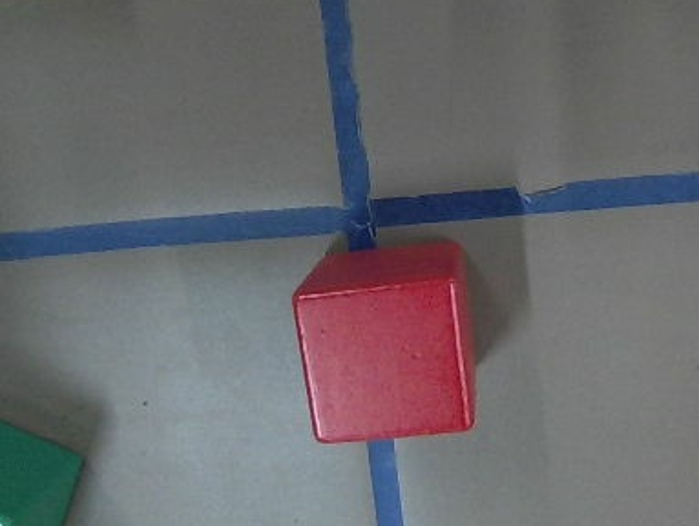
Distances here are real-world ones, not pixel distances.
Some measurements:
[request] What's the distance between point (685, 185) and point (384, 198)?
[reply] approximately 10.0 cm
[request] Checking: how far is point (135, 252) from my camera right now?
[reply] approximately 30.8 cm
[request] what depth is point (265, 218) at
[reply] approximately 29.7 cm
